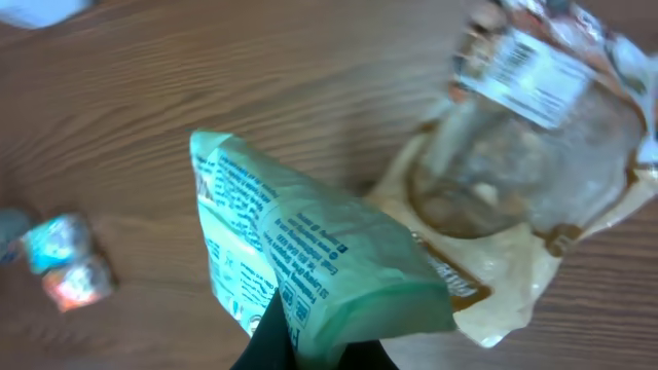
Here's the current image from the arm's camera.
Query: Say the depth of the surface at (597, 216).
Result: It's 20.5cm away.
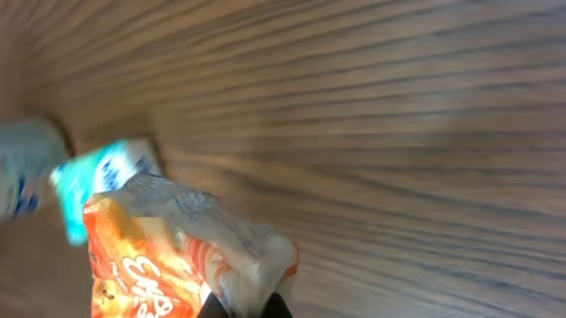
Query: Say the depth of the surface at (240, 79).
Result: It's 19.7cm away.
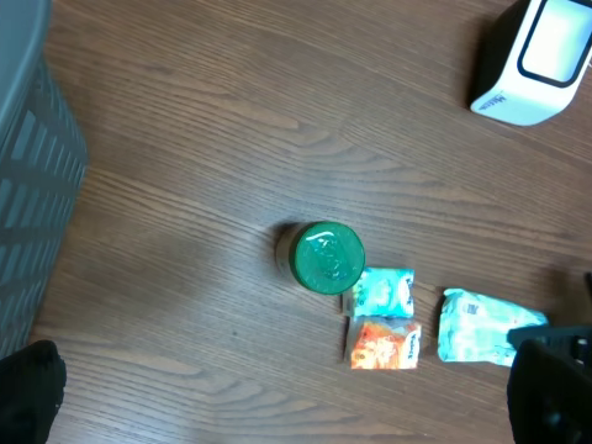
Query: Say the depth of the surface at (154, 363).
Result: It's 39.7cm away.
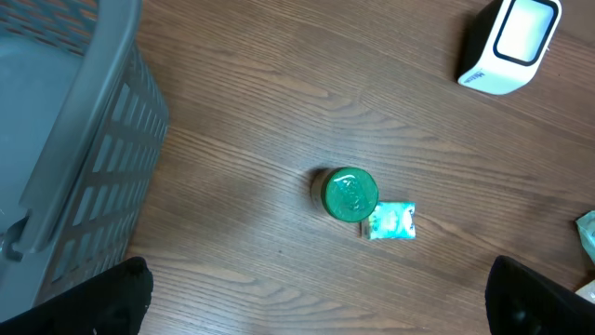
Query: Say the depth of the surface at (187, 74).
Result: It's 41.1cm away.
